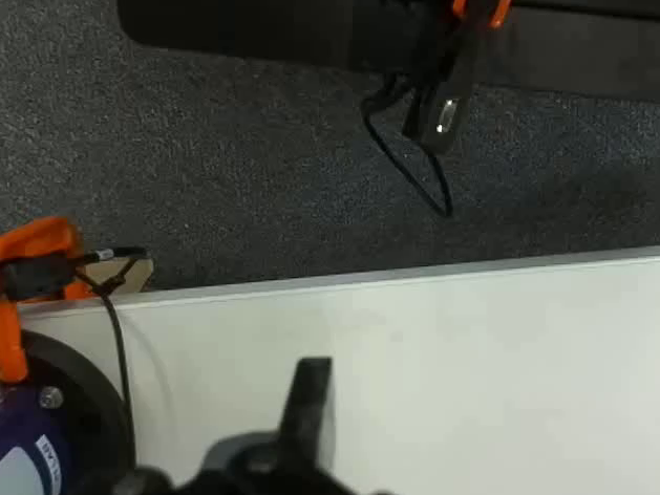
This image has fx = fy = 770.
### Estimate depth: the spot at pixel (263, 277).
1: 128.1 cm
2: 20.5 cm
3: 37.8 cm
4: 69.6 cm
1: 128.1 cm

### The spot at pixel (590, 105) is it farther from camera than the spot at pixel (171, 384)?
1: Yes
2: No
1: Yes

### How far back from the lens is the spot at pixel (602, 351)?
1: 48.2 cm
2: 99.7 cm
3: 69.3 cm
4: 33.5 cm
1: 48.2 cm

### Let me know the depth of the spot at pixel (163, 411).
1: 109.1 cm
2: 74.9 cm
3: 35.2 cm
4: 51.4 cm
4: 51.4 cm

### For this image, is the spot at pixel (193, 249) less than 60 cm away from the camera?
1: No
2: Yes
1: No

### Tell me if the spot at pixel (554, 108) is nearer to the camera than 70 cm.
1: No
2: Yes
1: No

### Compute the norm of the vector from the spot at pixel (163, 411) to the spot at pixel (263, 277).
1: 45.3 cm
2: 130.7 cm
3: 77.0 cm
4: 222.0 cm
3: 77.0 cm

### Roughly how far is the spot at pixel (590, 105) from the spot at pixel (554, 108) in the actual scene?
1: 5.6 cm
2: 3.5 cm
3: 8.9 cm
1: 5.6 cm

